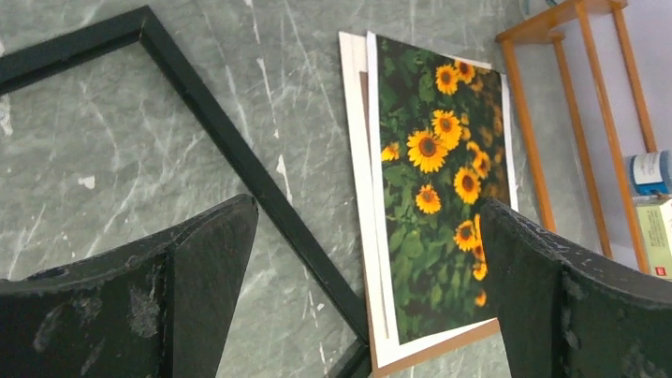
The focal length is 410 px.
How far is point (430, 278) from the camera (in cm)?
54.2
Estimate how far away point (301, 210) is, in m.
0.460
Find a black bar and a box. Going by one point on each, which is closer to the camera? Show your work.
Black bar: at (159, 43), depth ≈ 38.3 cm
Box: at (657, 211), depth ≈ 57.5 cm
Comparison: 38.3 < 57.5
Closer: black bar
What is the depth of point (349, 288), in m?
0.469
